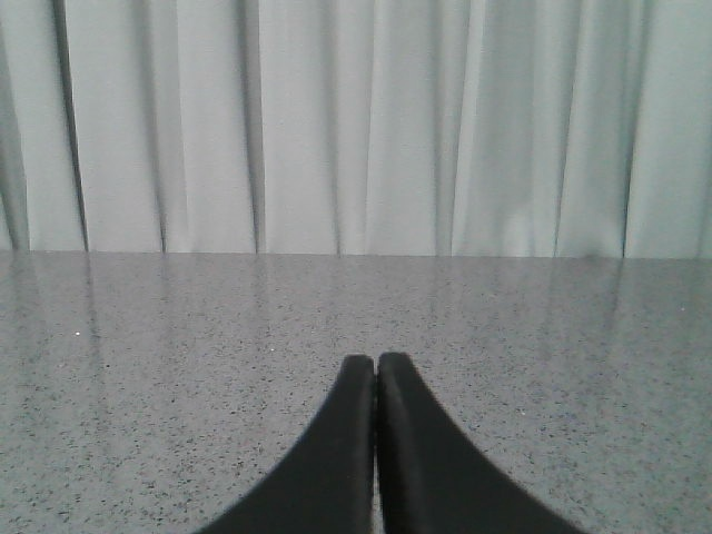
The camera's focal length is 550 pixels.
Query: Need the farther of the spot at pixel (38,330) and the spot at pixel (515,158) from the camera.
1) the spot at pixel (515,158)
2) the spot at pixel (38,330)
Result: 1) the spot at pixel (515,158)
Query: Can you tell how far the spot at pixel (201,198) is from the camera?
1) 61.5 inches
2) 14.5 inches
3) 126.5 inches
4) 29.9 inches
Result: 4) 29.9 inches
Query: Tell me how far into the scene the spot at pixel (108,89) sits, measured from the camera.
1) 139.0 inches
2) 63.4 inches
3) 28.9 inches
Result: 3) 28.9 inches
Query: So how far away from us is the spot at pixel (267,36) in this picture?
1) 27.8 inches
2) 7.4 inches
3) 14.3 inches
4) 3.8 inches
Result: 1) 27.8 inches
